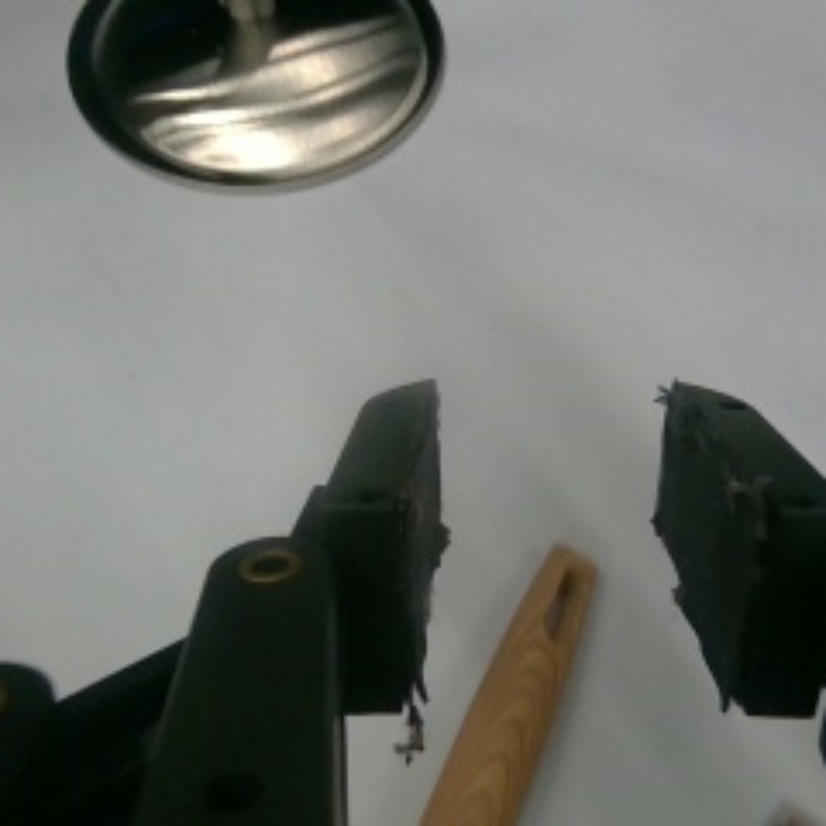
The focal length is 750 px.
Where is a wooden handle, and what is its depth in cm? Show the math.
Pixel: (490, 765)
Opposite edges: (484, 681), (551, 709)
Size in pixels = √((551 - 484)² + (709 - 681)²) = 73 px
True size ≈ 1.9 cm
Depth = focal length · true size / size in pixels = 750 · 1.9 / 73 = 19.5 cm
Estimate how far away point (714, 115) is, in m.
0.305
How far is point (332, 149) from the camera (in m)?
0.280
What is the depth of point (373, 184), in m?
0.278
